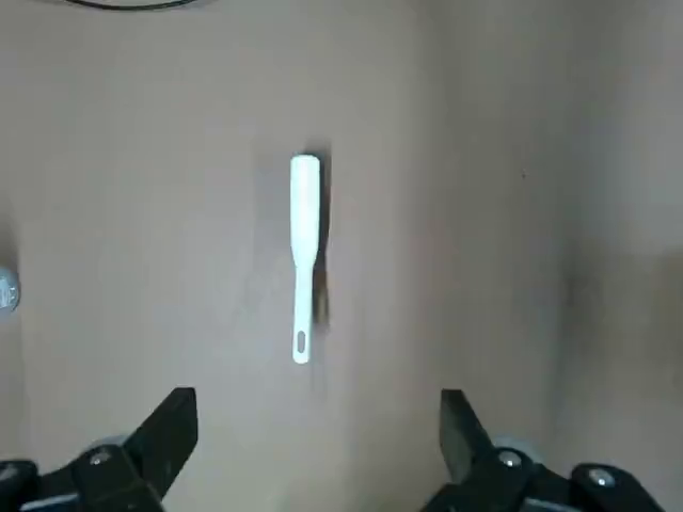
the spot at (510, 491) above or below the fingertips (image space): Below.
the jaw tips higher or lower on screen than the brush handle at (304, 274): Lower.
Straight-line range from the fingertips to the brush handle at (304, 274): 16in.
